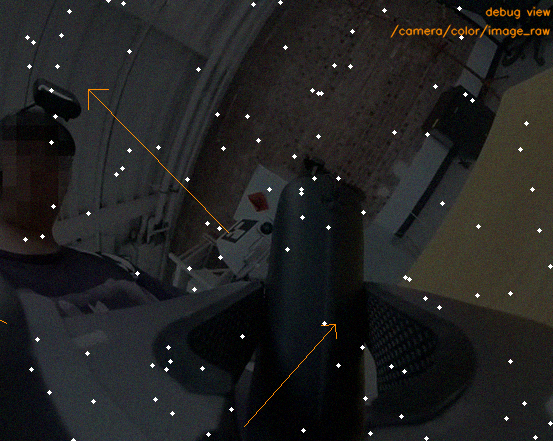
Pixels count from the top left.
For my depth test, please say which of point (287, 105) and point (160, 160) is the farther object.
Point (160, 160)
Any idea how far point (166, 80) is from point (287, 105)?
Around 4.2 feet
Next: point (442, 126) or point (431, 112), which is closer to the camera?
Point (442, 126)
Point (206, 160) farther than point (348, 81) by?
Around 2.7 feet
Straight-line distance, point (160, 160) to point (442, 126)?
Around 9.8 feet
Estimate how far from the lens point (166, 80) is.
Around 5.1 feet
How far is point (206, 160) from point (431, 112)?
Around 8.3 feet
